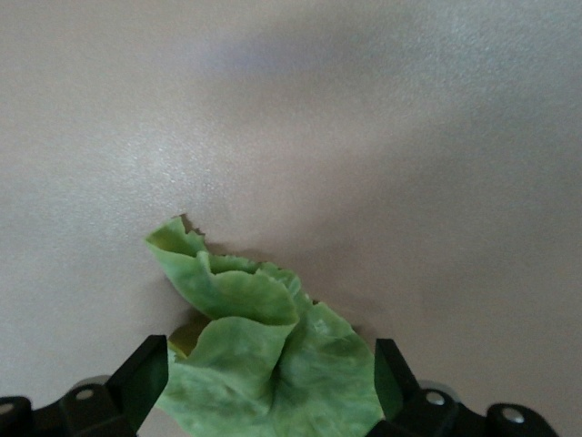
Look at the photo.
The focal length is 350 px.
Q: In this photo, does the point at column 443, row 151 lie less than 30cm from the point the shot was taken from? Return a boolean.
A: true
Q: What distance is there between the point at column 395, row 256 and the point at column 22, row 76? Reply in plain English.
A: Just about 16.2cm.
Q: how much behind the point at column 22, row 76 is the point at column 235, row 401
Reply in plain English.
A: I'd say 2.9cm.
Q: At what distance from the camera does the point at column 129, row 189 appear? Reply in plain English.
A: Approximately 14.2cm.
Q: Depth estimate for the point at column 395, row 256, please. Reply in plain English.
A: Depth: 15.0cm.
